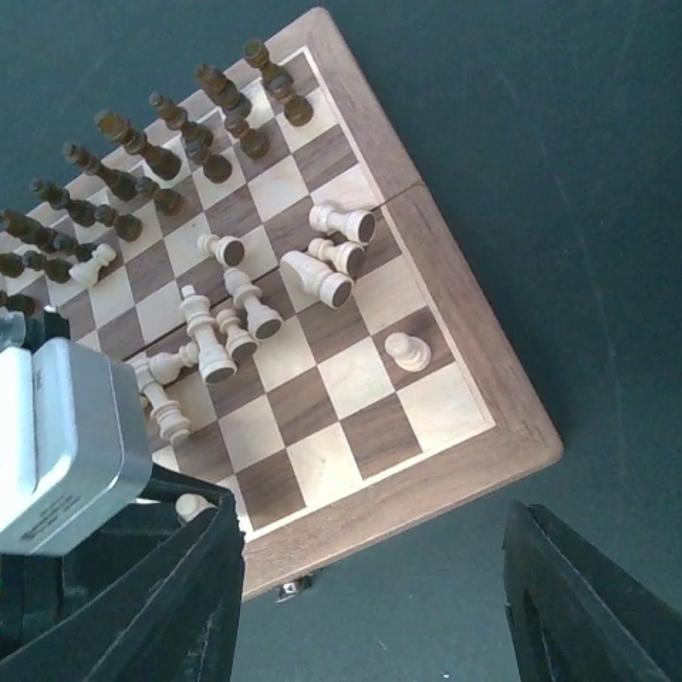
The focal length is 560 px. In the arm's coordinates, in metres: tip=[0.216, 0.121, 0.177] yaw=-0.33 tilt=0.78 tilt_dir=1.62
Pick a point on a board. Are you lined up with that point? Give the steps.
Board: at (338, 448)
Going straight down, the gripper lands at: (500, 509)
Error right in the image ≈ -0.069 m
Error up in the image ≈ 0.027 m
Image right, in the arm's axes = (cos(yaw), sin(yaw)) = (cos(-0.33), sin(-0.33)) = (0.946, -0.324)
Image up, in the arm's axes = (-sin(yaw), cos(yaw)) = (0.324, 0.946)
Move = error right * image right + error up * image up = -0.069 * (0.946, -0.324) + 0.027 * (0.324, 0.946) = (-0.057, 0.048) m
Goal = tip + move = (0.216, 0.121) + (-0.057, 0.048) = (0.159, 0.169) m
Length of the move = sqrt((-0.057)^2 + 0.048^2) = 0.075 m
Lined up (within 0.02 m)? 0.075 >= 0.02, so no
